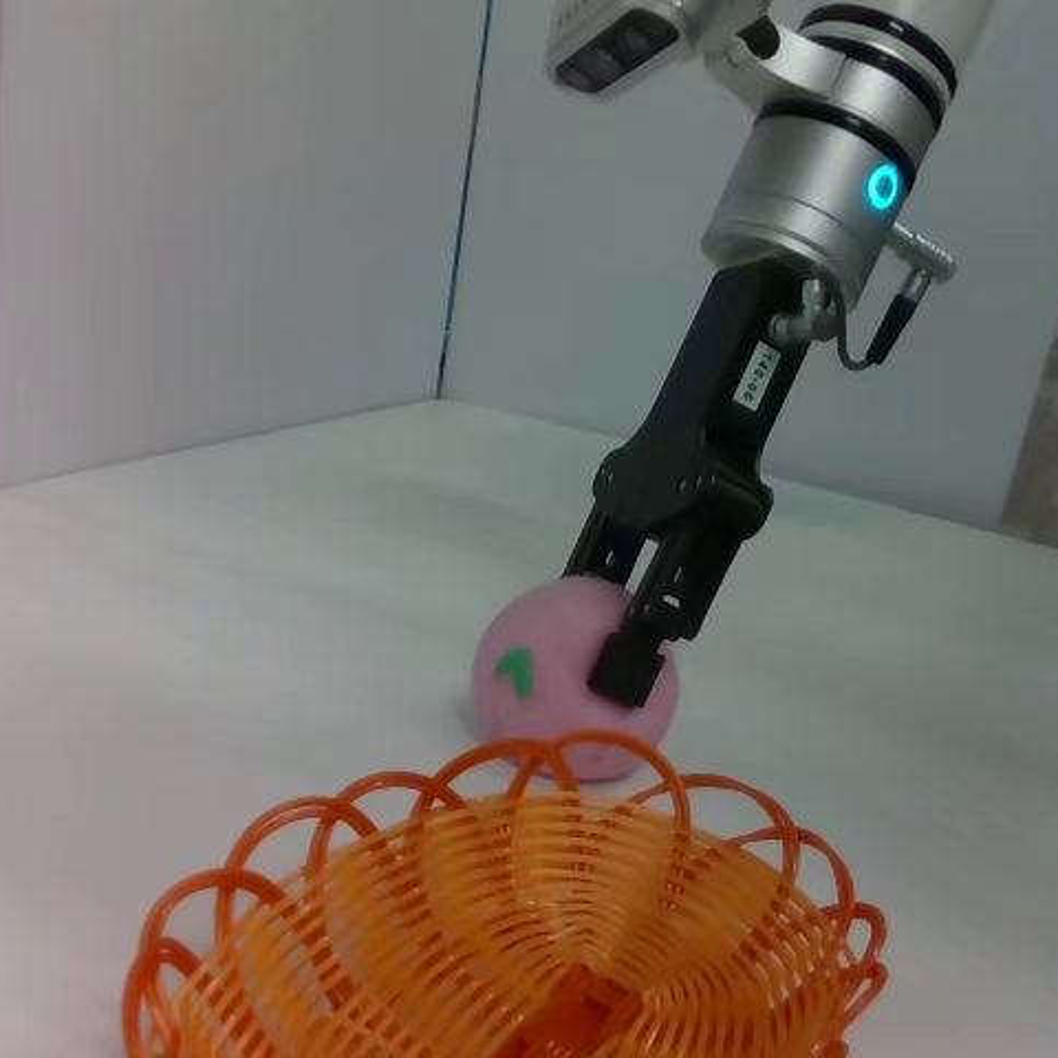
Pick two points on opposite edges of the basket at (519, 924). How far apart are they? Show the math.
Real span ≈ 14.1 cm
Edge pixels: (164, 894), (854, 894)
Apparent span = 854 - 164 = 690 px
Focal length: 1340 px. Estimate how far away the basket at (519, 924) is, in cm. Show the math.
Distance from the camera = focal length × real span / apparent span = 1340 × 14.1 / 690 = 27.4 cm
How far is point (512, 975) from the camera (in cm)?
28.2
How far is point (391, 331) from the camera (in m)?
0.822
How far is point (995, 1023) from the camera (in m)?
0.319
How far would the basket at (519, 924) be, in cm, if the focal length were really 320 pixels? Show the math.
Distance from the camera = focal length × real span / apparent span = 320 × 14.1 / 690 = 6.5 cm
